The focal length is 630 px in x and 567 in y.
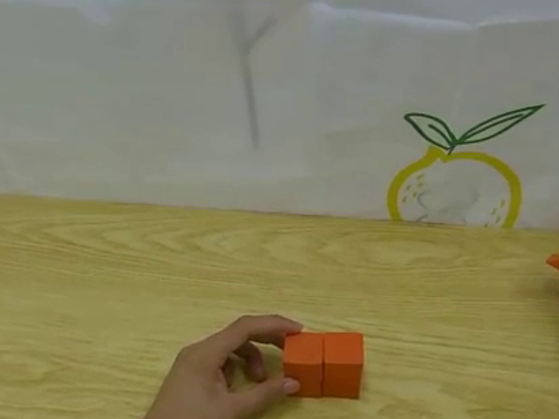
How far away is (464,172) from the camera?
0.577m

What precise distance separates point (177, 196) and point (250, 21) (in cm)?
26.5

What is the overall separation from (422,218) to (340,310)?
14.7 cm

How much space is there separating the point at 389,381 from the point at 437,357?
4.9cm

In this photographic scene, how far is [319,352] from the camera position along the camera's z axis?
484 mm

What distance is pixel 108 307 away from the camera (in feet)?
1.955

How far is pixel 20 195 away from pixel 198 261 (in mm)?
231

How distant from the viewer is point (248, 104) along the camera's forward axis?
55.5 cm

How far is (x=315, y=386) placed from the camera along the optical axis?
19.79 inches

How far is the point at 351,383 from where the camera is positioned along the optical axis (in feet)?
1.648

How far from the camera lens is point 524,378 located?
51.8 cm

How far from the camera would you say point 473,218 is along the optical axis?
2.111 feet

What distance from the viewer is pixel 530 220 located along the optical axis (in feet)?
2.085

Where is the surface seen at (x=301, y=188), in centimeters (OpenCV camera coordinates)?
(2.3, -2.4, 64.5)

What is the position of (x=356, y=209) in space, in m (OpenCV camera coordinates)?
(0.081, -0.001, 0.657)

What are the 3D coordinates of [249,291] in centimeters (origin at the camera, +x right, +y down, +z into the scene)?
(-2.8, 8.4, 60.1)

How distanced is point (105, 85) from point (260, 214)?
22.0 centimetres

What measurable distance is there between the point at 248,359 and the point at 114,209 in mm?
260
